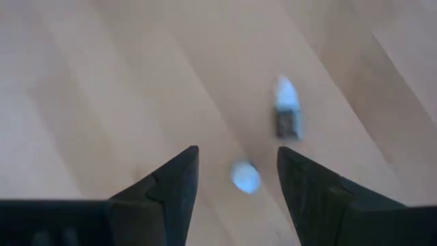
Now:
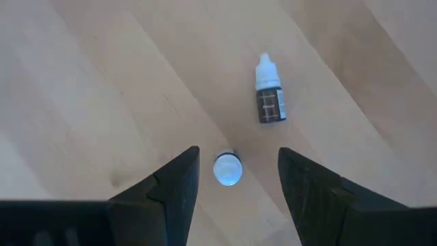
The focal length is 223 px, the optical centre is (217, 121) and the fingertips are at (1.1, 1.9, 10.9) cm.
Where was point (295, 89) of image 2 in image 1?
[311, 113]
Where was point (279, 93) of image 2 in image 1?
[298, 114]
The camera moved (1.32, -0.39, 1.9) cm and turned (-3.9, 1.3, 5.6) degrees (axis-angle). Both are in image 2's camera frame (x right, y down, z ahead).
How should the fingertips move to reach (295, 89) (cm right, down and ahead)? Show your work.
In image 1: (311, 113)
Lens distortion: small
Without the rotation = (311, 113) rotated by (3.9, -1.3, -5.6) degrees = (304, 89)
Disparity in x = 304 − 295 = 9 px, too small to triangulate
Estimated depth ≈ 16.6 cm
Right of the camera = (x − centre x) × depth ÷ focal length = (295 − 217) × 16.6 ÷ 223 = 5.8 cm
Down from the camera = (y − centre y) × depth ÷ focal length = (89 − 121) × 16.6 ÷ 223 = -2.4 cm
Offset = (right, down, depth) − fingertips = (5.8, -2.4, 16.6) − (1.1, 1.9, 10.9) = (4.7, -4.3, 5.7) cm
Between the fingers? no
